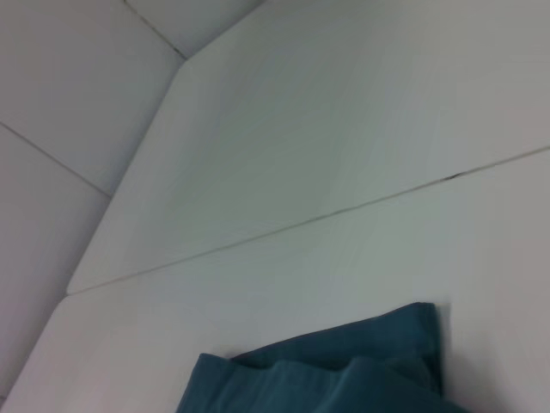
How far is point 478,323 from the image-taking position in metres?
0.311

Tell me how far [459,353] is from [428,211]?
118mm

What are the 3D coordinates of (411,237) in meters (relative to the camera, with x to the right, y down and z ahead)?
(0.097, 0.022, 0.388)

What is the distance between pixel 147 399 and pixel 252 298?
0.148 meters

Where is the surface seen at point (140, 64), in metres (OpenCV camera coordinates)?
(-0.294, -0.305, 1.104)

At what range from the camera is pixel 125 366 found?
582mm

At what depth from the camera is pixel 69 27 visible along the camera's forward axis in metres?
1.004

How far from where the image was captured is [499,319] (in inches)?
11.91

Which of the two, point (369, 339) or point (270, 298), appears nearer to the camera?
point (369, 339)

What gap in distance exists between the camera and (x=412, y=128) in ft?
1.514

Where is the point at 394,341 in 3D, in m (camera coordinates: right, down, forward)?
(0.074, 0.086, 0.342)

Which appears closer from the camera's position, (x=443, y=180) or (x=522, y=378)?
(x=522, y=378)

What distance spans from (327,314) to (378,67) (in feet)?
0.962

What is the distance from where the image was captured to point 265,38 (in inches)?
34.81

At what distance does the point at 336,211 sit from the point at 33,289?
2.074 ft

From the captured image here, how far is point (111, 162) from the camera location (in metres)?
1.017

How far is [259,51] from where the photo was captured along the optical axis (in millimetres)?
868

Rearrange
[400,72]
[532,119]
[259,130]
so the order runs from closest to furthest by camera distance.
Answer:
[532,119] < [400,72] < [259,130]

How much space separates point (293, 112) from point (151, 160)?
386mm

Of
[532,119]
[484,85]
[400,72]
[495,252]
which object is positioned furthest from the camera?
[400,72]

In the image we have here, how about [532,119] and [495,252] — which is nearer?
[495,252]

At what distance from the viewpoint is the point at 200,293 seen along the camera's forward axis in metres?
0.556

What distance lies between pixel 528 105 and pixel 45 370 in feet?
2.264
